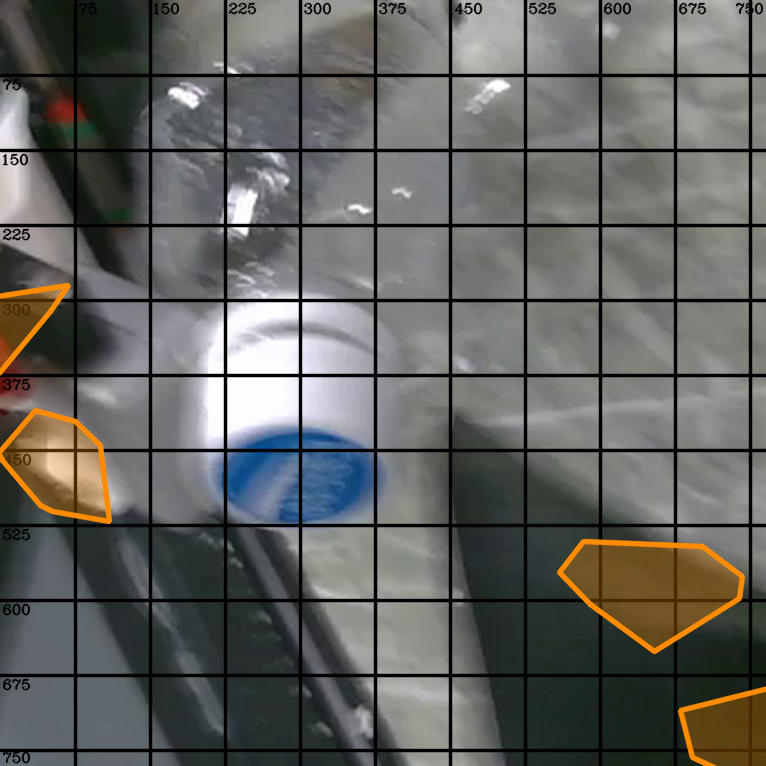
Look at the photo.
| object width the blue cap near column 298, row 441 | 0.029 m |
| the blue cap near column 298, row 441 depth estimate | 0.125 m |
